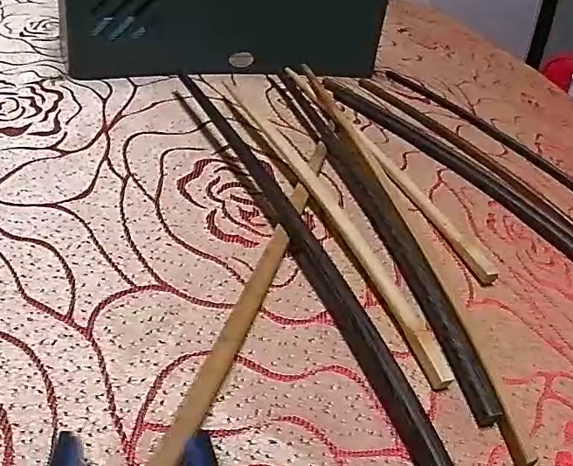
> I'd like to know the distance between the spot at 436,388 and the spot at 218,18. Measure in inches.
9.4 in
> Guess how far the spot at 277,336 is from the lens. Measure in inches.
6.4 in
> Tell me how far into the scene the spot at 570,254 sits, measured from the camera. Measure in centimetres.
24.8 cm
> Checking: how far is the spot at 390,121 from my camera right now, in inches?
12.2 in
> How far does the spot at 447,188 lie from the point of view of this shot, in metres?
0.266 m
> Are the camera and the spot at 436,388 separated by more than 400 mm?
no
